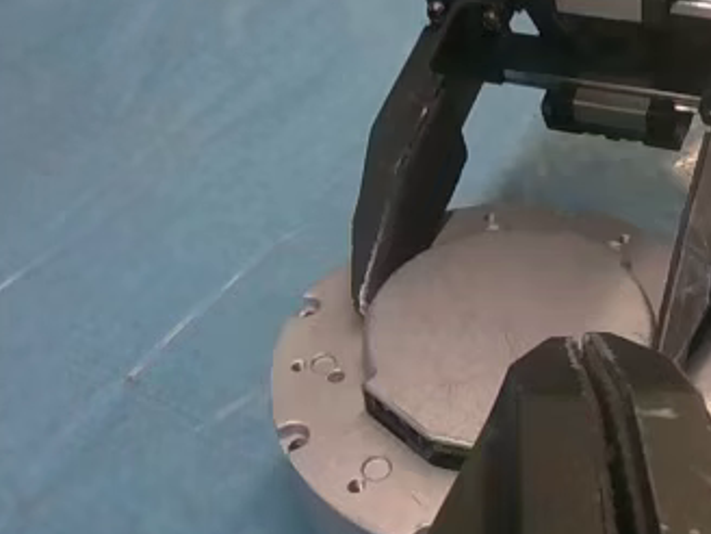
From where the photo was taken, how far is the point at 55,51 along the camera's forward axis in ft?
1.23

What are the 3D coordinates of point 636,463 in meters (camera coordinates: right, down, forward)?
(0.024, 0.017, 0.069)

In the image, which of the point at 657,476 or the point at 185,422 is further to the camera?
the point at 185,422

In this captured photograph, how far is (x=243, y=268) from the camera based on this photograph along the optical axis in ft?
0.84

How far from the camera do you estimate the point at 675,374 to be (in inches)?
3.18

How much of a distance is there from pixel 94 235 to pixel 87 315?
0.04 metres

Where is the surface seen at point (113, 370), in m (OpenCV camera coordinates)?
(-0.063, 0.028, 0.237)

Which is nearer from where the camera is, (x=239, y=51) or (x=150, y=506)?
(x=150, y=506)

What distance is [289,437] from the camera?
0.16 meters

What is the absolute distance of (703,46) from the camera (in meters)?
0.18

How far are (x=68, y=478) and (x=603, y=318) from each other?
0.437 ft

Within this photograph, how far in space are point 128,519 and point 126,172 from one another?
13.7 centimetres

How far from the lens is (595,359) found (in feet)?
0.28

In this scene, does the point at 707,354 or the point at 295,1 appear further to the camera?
the point at 295,1

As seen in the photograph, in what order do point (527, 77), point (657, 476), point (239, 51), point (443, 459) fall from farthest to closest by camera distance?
point (239, 51)
point (527, 77)
point (443, 459)
point (657, 476)

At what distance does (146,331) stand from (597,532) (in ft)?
0.65

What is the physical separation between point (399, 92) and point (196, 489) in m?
0.10

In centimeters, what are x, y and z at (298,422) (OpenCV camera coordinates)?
(-1.0, 2.9, 16.3)

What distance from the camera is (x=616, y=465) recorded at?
71 mm

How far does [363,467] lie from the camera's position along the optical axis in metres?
0.15

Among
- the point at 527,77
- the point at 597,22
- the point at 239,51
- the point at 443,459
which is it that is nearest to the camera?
the point at 443,459

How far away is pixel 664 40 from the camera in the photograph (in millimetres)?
187

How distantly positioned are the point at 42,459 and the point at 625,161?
0.607 feet
